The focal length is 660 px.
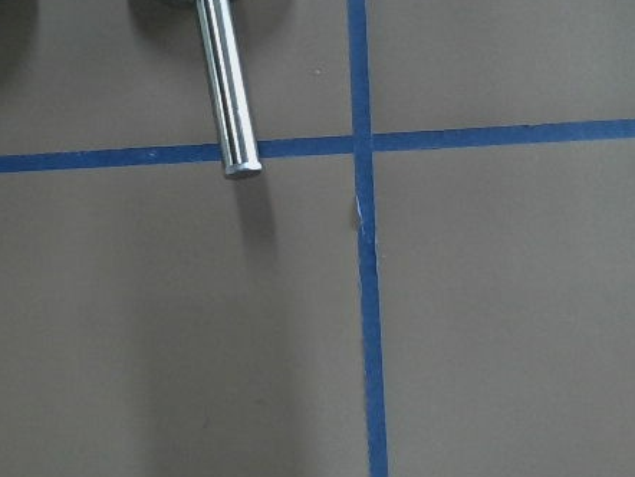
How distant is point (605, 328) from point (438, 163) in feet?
0.398

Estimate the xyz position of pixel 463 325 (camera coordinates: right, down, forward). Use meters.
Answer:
(0.077, 0.046, 0.364)

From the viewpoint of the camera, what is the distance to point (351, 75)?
1.194 ft

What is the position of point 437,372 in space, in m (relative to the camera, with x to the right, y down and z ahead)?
(0.064, 0.071, 0.365)

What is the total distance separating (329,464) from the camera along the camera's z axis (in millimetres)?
369

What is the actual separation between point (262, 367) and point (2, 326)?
0.501 ft

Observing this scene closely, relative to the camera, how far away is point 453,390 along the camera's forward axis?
365 mm

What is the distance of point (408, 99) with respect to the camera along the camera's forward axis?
1.191 ft

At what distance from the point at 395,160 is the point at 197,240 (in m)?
0.119

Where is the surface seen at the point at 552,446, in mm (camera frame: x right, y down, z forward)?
(122, 108, 363)

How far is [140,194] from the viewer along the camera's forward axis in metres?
0.371

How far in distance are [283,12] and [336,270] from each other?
147mm

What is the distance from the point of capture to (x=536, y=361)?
0.362 m

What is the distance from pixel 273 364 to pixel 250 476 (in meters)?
0.062

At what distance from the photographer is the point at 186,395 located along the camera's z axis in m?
0.372

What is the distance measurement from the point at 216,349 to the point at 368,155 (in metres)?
0.136

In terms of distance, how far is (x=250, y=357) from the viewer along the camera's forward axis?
0.370m

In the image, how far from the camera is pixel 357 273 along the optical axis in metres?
0.366
